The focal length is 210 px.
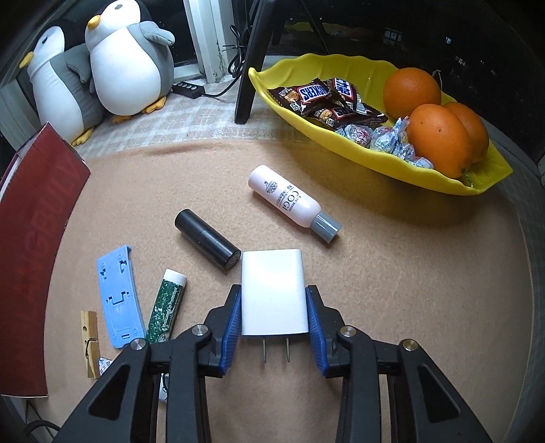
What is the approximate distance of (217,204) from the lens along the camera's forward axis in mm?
157

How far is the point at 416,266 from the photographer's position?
0.131 metres

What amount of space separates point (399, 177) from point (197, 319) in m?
0.166

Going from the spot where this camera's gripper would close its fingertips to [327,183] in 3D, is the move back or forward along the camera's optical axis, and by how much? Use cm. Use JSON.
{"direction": "forward", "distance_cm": 3.2}

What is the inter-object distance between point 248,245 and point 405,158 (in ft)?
0.466

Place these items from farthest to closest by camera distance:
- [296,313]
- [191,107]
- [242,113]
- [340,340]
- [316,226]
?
[191,107]
[242,113]
[316,226]
[296,313]
[340,340]

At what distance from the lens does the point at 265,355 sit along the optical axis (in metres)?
0.109

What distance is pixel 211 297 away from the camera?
0.424ft

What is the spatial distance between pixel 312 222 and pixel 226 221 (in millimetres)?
62

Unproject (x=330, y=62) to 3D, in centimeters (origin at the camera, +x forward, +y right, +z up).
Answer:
(18.3, 7.0, 21.3)

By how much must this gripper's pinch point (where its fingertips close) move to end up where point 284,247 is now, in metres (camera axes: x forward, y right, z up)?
(0.012, 0.006, 0.029)

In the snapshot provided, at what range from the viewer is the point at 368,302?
0.124m

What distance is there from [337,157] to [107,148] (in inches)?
11.79

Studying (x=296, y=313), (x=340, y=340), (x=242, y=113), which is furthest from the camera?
(x=242, y=113)

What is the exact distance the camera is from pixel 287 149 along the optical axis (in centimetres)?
17.7

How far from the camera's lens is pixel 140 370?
0.051 meters

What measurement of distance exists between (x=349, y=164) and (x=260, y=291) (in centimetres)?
13.3

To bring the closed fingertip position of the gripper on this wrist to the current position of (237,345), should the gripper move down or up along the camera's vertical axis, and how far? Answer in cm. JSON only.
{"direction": "down", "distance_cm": 3.0}

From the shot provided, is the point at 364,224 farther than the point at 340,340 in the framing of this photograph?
Yes

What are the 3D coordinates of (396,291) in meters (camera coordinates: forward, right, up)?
(0.125, 0.086, -0.038)

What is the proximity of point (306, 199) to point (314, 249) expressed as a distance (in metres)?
0.034

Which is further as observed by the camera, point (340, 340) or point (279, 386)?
point (279, 386)

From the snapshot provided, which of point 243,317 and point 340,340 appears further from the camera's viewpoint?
point 243,317

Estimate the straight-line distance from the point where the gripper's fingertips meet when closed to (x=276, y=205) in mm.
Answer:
59

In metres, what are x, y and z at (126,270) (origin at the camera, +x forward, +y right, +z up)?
(0.130, -0.112, -0.026)

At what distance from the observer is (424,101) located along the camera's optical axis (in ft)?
0.462

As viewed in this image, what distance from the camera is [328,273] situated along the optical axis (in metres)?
0.133
